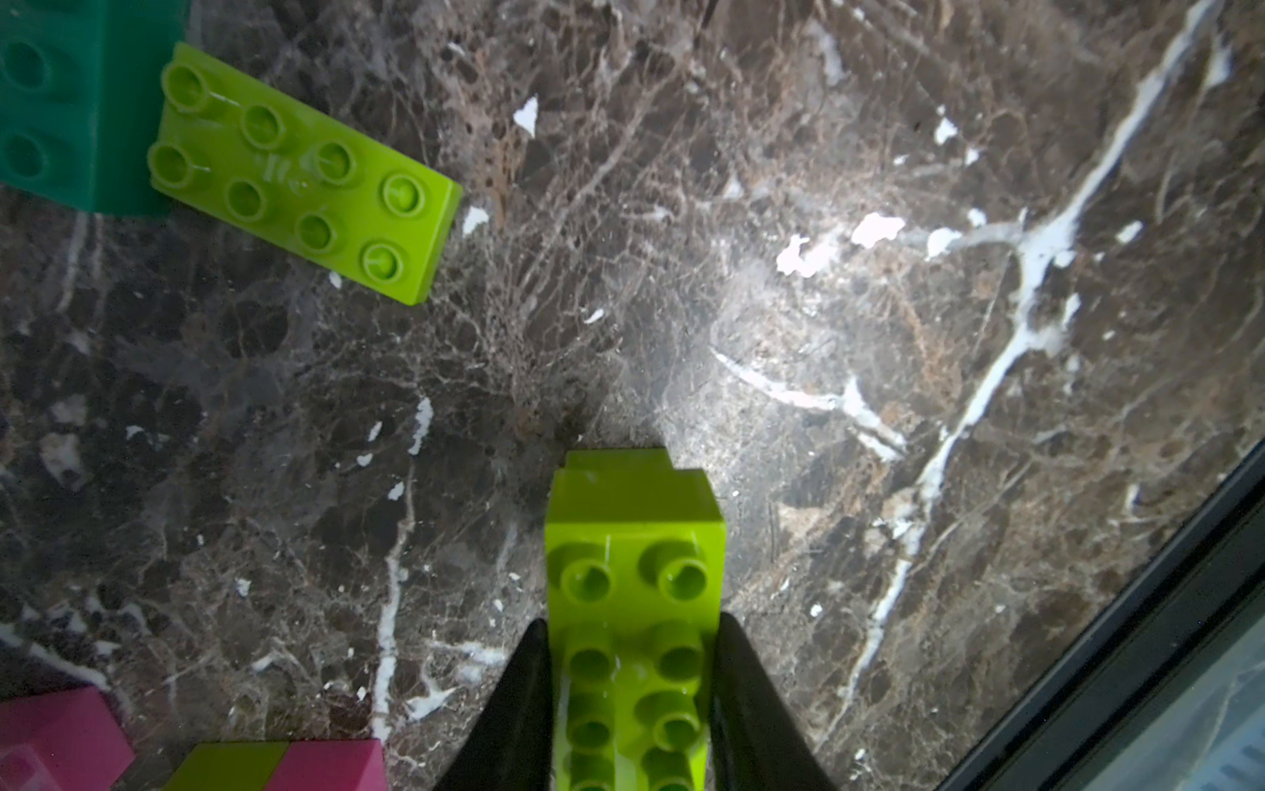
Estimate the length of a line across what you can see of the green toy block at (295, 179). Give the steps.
Actual size ≈ 3.1 cm
Edges: (267, 240), (326, 116)
Apparent size = √((326 − 267)² + (240 − 116)²) = 137 px
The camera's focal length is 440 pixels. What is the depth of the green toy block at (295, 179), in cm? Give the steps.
Distance = focal length × actual size / apparent size = 440 × 3.1 / 137 = 10.0 cm
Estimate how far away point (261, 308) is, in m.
0.122
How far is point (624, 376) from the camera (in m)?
0.133
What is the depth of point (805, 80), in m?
0.116
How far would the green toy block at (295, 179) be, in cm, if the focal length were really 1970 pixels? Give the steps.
Distance = focal length × actual size / apparent size = 1970 × 3.1 / 137 = 44.6 cm
